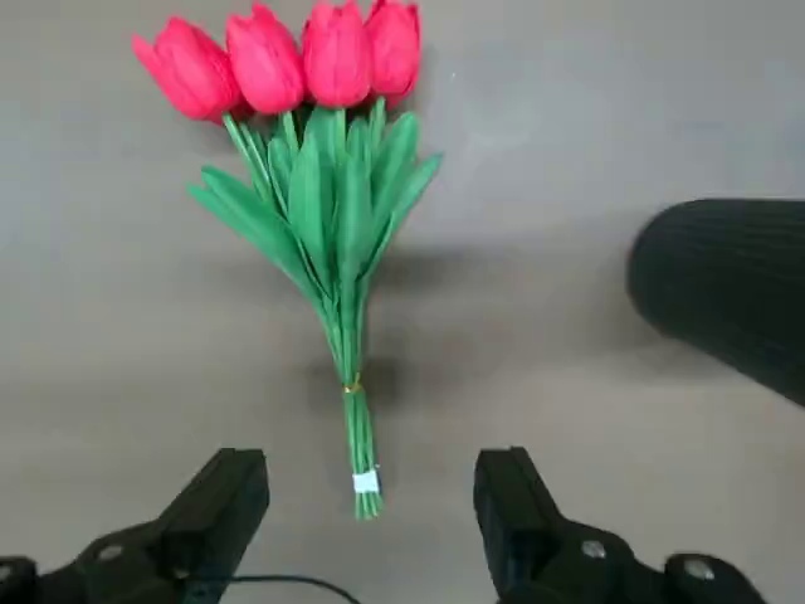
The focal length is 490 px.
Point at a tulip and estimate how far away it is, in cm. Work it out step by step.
Location: (189, 66)
Endpoints: (161, 89), (218, 46)
Size in the image = sqrt((218 - 161)^2 + (89 - 46)^2) = 71 px
Physical size: about 3.4 cm
Depth = focal length * physical size / size in the image = 490 * 3.4 / 71 = 23.5 cm
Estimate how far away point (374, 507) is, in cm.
36.2
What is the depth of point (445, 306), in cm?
34.2
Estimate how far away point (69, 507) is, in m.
0.386
